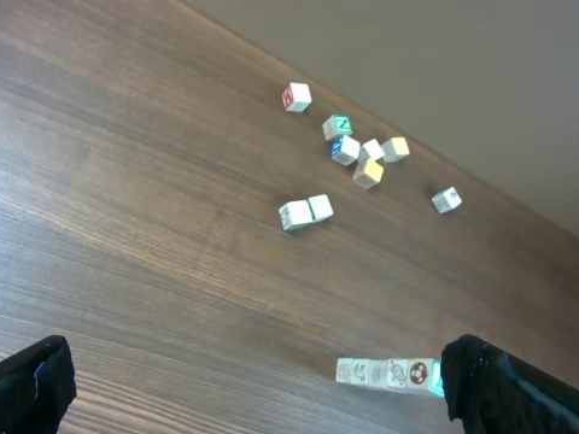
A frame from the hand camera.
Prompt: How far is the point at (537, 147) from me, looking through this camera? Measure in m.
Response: 0.675

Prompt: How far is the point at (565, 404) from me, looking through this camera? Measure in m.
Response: 0.065

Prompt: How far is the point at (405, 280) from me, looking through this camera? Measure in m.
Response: 0.592

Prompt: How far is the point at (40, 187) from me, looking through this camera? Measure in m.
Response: 0.395

